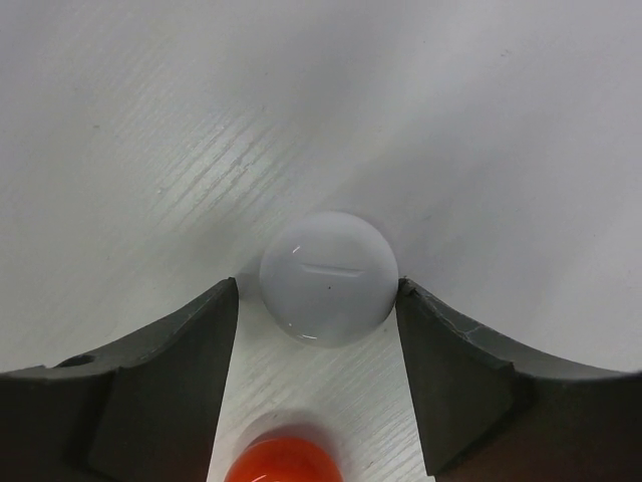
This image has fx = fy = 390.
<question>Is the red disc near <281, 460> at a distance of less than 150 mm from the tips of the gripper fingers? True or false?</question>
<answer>true</answer>
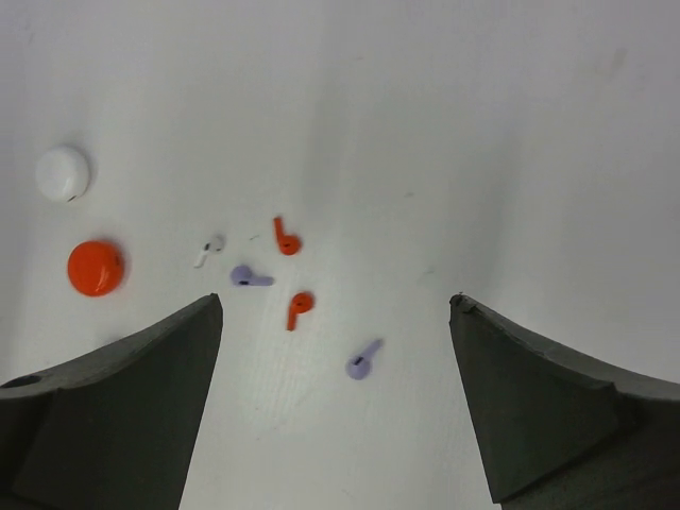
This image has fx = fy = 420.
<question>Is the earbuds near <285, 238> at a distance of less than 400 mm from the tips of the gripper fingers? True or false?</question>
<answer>true</answer>
